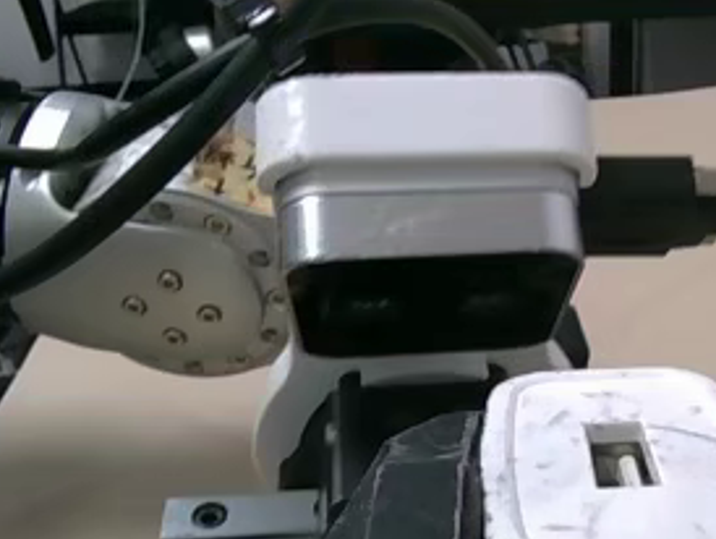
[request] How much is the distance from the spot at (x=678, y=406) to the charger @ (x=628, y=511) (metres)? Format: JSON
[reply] {"answer_m": 0.017}
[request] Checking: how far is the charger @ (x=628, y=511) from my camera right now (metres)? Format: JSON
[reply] {"answer_m": 0.069}
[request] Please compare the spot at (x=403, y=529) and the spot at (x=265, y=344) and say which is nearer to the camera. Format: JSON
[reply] {"answer": "spot at (x=403, y=529)"}
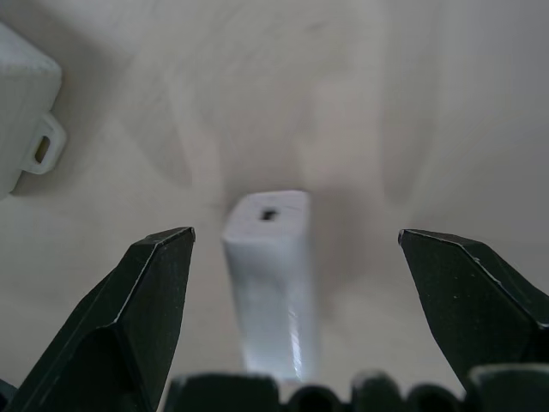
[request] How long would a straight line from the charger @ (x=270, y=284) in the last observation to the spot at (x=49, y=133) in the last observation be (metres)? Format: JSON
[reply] {"answer_m": 0.090}
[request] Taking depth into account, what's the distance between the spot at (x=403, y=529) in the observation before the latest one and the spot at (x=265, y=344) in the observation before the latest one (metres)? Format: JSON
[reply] {"answer_m": 0.182}
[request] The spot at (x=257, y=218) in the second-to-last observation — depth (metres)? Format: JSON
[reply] {"answer_m": 0.237}
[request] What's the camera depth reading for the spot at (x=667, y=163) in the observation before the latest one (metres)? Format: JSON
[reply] {"answer_m": 0.158}
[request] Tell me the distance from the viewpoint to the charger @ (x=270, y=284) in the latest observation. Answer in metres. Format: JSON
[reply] {"answer_m": 0.096}
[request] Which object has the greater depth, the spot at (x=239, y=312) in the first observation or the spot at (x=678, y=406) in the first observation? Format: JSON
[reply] {"answer": "spot at (x=239, y=312) in the first observation"}
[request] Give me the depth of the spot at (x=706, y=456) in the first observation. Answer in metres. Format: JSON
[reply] {"answer_m": 0.074}
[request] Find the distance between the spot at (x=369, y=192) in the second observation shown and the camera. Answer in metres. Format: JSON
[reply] {"answer_m": 0.114}
